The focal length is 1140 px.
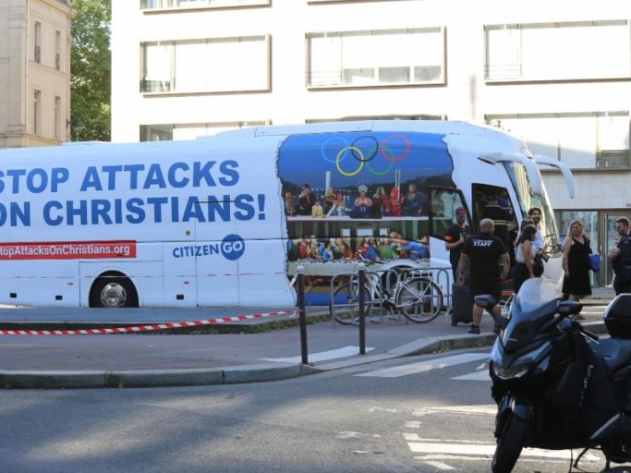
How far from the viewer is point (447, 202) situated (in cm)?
2061

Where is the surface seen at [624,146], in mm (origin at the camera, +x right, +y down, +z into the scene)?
(9827, -2869, 36144)

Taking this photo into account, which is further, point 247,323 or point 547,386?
point 247,323

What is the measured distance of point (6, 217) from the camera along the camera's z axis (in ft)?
75.8

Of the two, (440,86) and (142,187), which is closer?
(142,187)

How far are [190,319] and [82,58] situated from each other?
50206 mm

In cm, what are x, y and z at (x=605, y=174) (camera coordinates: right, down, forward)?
(925, -199, 3621)

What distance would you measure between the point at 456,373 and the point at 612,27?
27.2m

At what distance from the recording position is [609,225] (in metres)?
36.5

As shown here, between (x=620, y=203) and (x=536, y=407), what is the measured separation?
31561 mm

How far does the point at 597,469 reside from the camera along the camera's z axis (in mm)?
6619

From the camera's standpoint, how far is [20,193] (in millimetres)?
23070

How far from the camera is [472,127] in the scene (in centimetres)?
2167

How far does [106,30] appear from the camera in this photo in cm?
6670

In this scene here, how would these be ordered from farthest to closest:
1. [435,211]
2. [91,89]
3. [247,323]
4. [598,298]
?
[91,89], [598,298], [435,211], [247,323]

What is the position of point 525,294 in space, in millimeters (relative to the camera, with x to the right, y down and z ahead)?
(1135, 313, 6143)

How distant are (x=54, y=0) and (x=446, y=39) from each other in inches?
1030

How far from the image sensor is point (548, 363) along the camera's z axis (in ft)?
19.4

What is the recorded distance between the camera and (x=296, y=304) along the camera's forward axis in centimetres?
2102

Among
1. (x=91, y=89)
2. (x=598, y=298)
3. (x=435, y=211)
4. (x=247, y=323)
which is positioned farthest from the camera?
(x=91, y=89)

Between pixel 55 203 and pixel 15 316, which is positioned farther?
pixel 55 203

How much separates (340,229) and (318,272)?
907 millimetres

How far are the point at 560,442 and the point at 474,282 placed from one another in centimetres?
944
